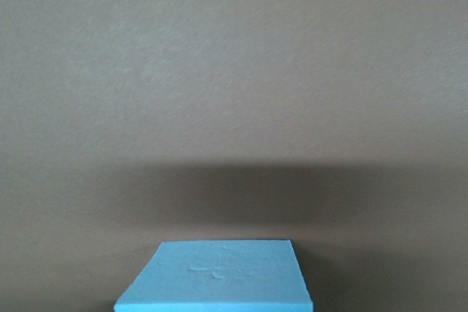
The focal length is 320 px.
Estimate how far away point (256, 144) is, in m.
0.141
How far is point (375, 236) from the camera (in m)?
0.156
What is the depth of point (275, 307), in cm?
9.8
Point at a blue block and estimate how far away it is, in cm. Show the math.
Pixel: (207, 299)
Edge pixels: (118, 300), (310, 300)
Size in the image = 310 - 118 = 192 px
Actual size ≈ 6.0 cm
Depth = focal length * actual size / size in the image = 320 * 6.0 / 192 = 10.0 cm
